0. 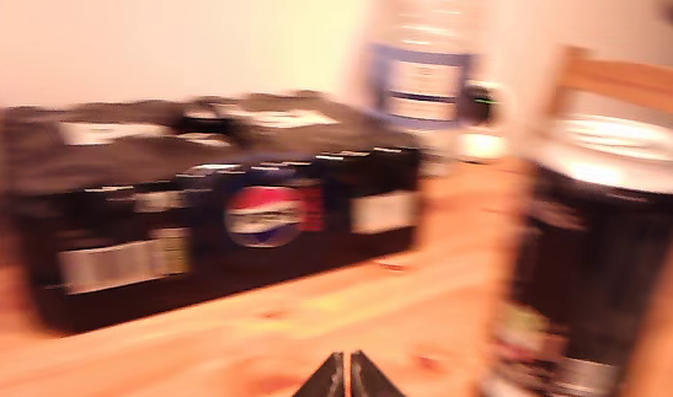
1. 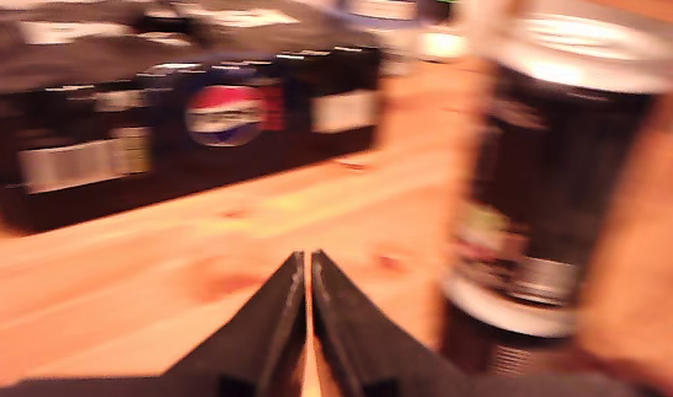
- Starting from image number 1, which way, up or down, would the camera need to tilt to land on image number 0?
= up
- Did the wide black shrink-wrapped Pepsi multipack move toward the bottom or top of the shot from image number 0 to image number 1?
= top
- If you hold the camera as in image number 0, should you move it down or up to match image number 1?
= down
